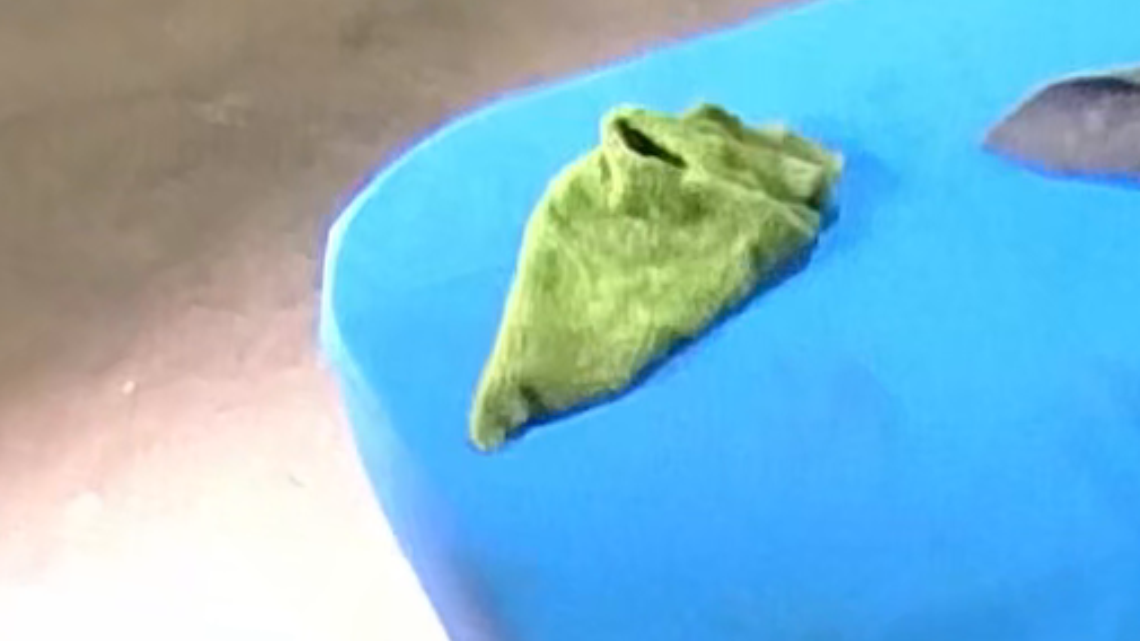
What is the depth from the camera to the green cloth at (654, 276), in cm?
50.8
